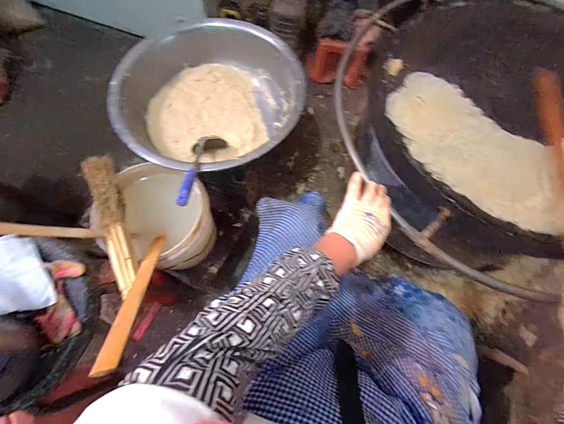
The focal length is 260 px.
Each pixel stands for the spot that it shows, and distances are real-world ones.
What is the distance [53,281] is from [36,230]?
159 mm

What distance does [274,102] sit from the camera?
892 mm

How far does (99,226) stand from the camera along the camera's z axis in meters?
0.556

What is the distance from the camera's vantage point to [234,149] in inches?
30.87

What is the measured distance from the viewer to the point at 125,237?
1.773 feet

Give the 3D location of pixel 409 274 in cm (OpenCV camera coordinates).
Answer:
(46.2, 22.5, 93.6)

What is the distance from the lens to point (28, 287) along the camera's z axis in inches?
16.94

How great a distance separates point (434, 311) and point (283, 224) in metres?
0.362

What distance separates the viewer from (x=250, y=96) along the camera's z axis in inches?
35.11

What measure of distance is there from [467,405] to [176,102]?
1015 millimetres

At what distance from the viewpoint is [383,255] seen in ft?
3.158

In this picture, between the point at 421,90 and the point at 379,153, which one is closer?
the point at 421,90

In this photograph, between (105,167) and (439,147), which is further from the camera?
(105,167)

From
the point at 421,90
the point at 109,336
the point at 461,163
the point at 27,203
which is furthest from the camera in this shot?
the point at 27,203

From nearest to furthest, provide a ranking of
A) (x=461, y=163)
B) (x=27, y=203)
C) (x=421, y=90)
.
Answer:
(x=461, y=163), (x=421, y=90), (x=27, y=203)

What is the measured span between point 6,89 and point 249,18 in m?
1.141

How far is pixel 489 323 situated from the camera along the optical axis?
0.896 meters

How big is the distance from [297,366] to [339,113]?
1.605ft

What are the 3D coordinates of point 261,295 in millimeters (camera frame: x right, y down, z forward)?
(-23, 93, 288)

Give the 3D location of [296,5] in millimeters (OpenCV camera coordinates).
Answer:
(60, -860, 1075)

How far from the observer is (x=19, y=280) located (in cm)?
43.5

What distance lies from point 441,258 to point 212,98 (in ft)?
2.611
